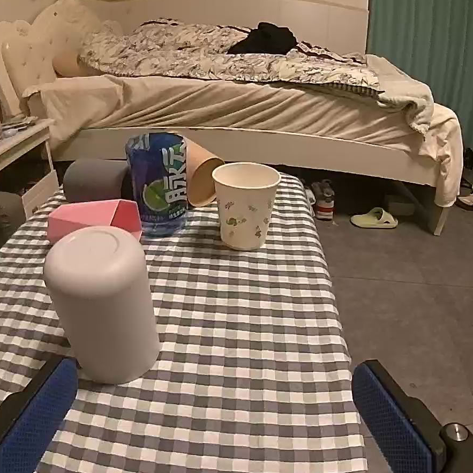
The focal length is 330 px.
How wide is the paper cup seen at (235,189), so I know how far to open the claw? Use a full sentence. A grasp on the paper cup seen at (235,189) requires a jaw opening of about 5.6 cm.
Depth-wise, which is further back, the paper cup seen at (235,189) or the plain pale cup seen at (96,272)? Use a full sentence. When the paper cup seen at (235,189) and the plain pale cup seen at (96,272) are compared by camera distance, the farther is the paper cup.
Tell me the actual length of the paper cup seen at (235,189). Use a full sentence. The actual length of the paper cup seen at (235,189) is close to 10.0 cm.
